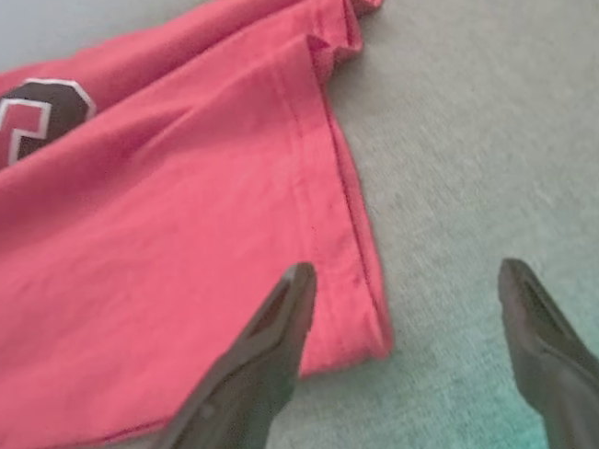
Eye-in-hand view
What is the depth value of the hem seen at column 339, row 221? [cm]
~15.5 cm

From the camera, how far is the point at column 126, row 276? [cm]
~16.5 cm

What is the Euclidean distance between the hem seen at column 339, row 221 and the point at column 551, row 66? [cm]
~12.8 cm

